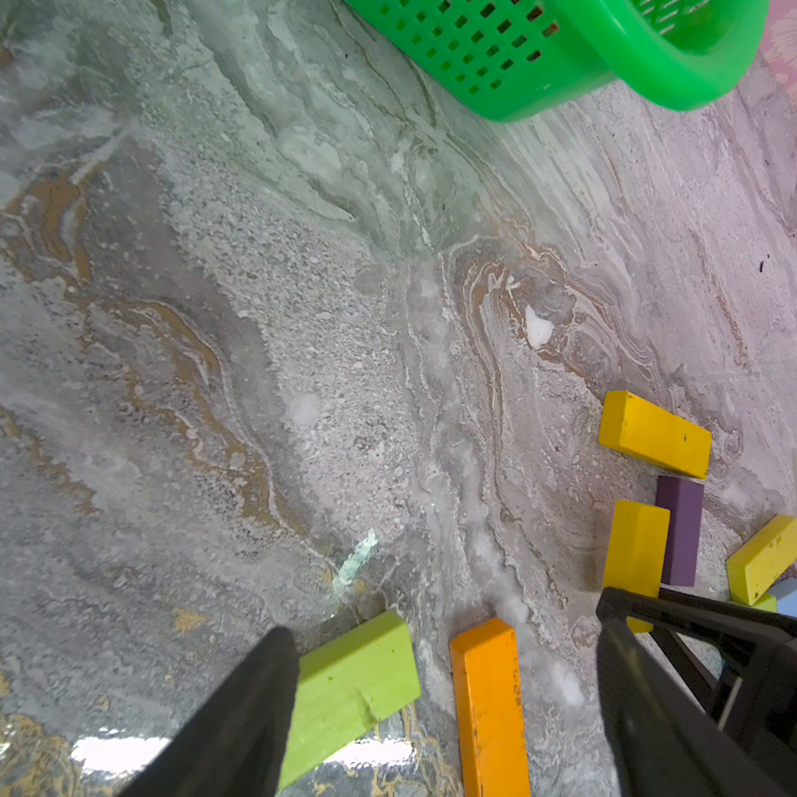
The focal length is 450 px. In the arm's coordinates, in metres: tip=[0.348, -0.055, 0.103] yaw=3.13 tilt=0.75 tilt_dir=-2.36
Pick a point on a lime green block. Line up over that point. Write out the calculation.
Lime green block: at (354, 683)
Going straight down, the gripper lands at: (319, 542)
Error right in the picture ≈ 0.009 m
Error up in the picture ≈ -0.046 m
Picture right, in the arm's axes = (cos(yaw), sin(yaw)) = (cos(3.13), sin(3.13)) = (-1.000, 0.012)
Picture up, in the arm's axes = (-sin(yaw), cos(yaw)) = (-0.012, -1.000)
Move = error right × picture right + error up × picture up = 0.009 × (-1.000, 0.012) + (-0.046) × (-0.012, -1.000) = (-0.008, 0.046) m
Goal = tip + move = (0.348, -0.055) + (-0.008, 0.046) = (0.340, -0.009) m
Length of the move = √((-0.008)² + 0.046²) = 0.047 m
Lined up before moving (within 0.02 m)? 0.047 ≥ 0.02, so no
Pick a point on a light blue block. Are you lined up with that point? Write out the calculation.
Light blue block: at (792, 598)
Going straight down, the gripper lands at: (319, 542)
Error right in the picture ≈ 0.366 m
Error up in the picture ≈ -0.094 m
Picture right, in the arm's axes = (cos(yaw), sin(yaw)) = (cos(3.13), sin(3.13)) = (-1.000, 0.012)
Picture up, in the arm's axes = (-sin(yaw), cos(yaw)) = (-0.012, -1.000)
Move = error right × picture right + error up × picture up = 0.366 × (-1.000, 0.012) + (-0.094) × (-0.012, -1.000) = (-0.365, 0.098) m
Goal = tip + move = (0.348, -0.055) + (-0.365, 0.098) = (-0.017, 0.043) m
Length of the move = √((-0.365)² + 0.098²) = 0.378 m
Lined up (within 0.02 m)? 0.378 ≥ 0.02, so no
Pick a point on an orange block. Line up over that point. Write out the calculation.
Orange block: at (488, 711)
Going straight down, the gripper lands at: (319, 542)
Error right in the picture ≈ 0.070 m
Error up in the picture ≈ -0.076 m
Picture right, in the arm's axes = (cos(yaw), sin(yaw)) = (cos(3.13), sin(3.13)) = (-1.000, 0.012)
Picture up, in the arm's axes = (-sin(yaw), cos(yaw)) = (-0.012, -1.000)
Move = error right × picture right + error up × picture up = 0.070 × (-1.000, 0.012) + (-0.076) × (-0.012, -1.000) = (-0.069, 0.077) m
Goal = tip + move = (0.348, -0.055) + (-0.069, 0.077) = (0.279, 0.022) m
Length of the move = √((-0.069)² + 0.077²) = 0.103 m
Lined up before moving (within 0.02 m)? 0.103 ≥ 0.02, so no
